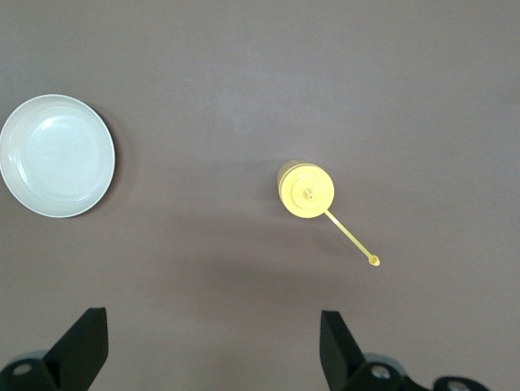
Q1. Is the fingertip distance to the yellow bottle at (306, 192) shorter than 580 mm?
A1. Yes

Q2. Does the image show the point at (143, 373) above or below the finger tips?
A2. Below

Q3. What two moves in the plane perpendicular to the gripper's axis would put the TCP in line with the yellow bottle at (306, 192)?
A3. Right 87 mm and up 25 mm

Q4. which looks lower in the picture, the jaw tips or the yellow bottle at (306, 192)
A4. The jaw tips

